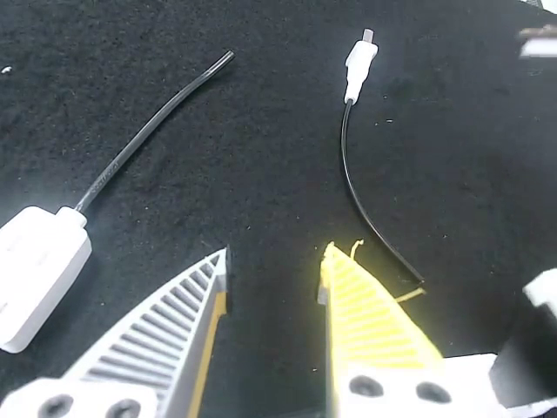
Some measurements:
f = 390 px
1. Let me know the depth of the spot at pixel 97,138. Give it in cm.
The spot at pixel 97,138 is at a depth of 18.7 cm.
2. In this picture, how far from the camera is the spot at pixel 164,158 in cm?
The estimated depth of the spot at pixel 164,158 from the camera is 19.5 cm.
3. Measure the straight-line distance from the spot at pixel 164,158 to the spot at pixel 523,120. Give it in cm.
A string stretched from the spot at pixel 164,158 to the spot at pixel 523,120 would measure 26.9 cm.
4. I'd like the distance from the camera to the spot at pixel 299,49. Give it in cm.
The estimated depth of the spot at pixel 299,49 from the camera is 27.6 cm.
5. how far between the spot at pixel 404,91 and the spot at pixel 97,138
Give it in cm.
A straight line from the spot at pixel 404,91 to the spot at pixel 97,138 would be 20.9 cm long.
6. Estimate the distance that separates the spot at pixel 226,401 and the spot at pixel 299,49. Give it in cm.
The spot at pixel 226,401 and the spot at pixel 299,49 sit about 22.3 cm from each other.
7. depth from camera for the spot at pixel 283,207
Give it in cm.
The picture puts the spot at pixel 283,207 at a depth of 21.2 cm.
